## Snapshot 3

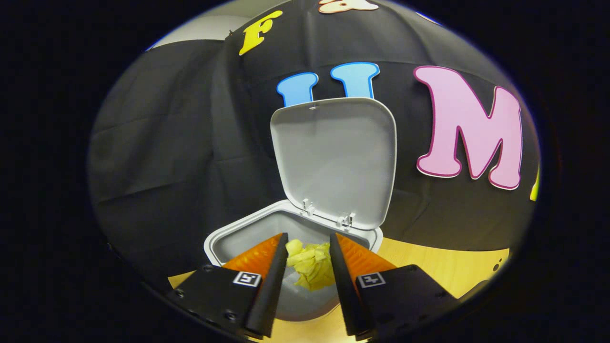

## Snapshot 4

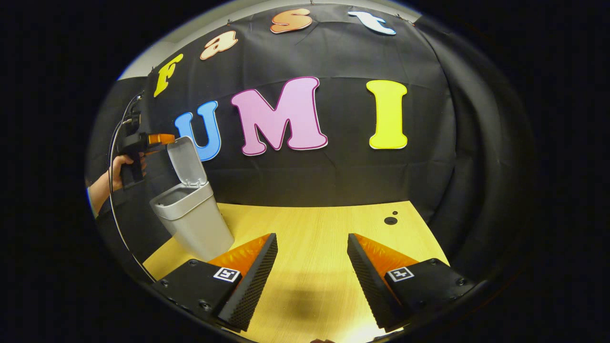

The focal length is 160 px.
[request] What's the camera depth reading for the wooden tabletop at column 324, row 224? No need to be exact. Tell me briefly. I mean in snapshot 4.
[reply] Depth: 593 millimetres.
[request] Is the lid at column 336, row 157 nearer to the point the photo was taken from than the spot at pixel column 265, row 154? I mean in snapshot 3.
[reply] Yes
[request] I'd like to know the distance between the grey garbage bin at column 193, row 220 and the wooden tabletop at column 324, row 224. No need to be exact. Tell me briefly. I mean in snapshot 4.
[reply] It comes to 489 millimetres.
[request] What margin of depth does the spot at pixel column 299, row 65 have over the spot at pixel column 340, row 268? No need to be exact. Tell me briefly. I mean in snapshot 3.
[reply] The spot at pixel column 299, row 65 is 280 millimetres farther back.
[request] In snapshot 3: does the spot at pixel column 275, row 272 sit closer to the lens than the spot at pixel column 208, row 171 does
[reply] Yes
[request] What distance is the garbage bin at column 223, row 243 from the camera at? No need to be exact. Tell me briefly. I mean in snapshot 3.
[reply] Looks like 208 millimetres.
